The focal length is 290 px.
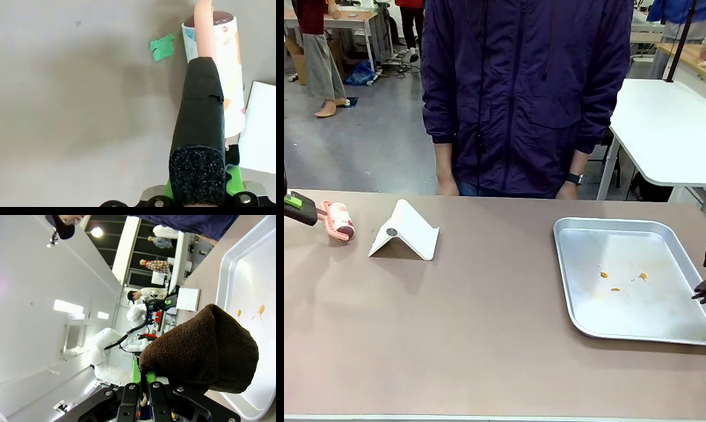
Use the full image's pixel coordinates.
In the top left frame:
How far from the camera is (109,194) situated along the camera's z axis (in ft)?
0.794

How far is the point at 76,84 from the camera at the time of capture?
201 millimetres

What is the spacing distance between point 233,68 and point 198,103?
9.4 centimetres

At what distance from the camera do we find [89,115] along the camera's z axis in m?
0.213

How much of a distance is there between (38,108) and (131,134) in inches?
3.19

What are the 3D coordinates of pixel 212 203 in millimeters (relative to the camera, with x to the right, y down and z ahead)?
(26, 37, 98)

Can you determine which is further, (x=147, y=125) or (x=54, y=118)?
(x=147, y=125)

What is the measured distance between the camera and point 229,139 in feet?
1.007

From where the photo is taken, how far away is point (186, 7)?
23.1 centimetres

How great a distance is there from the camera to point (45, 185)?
20.8cm

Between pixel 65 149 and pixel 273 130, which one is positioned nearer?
pixel 65 149

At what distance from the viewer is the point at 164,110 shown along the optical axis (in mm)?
248

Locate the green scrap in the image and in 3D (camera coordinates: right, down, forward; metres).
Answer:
(162,47), at (0.020, -0.045, 0.229)

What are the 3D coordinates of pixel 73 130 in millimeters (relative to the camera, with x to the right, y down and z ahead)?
(-48, 21, 210)

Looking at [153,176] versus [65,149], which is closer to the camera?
[65,149]

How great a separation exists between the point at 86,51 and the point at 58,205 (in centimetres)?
12.3

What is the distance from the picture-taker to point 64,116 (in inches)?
8.01

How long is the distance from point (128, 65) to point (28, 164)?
4.18 inches
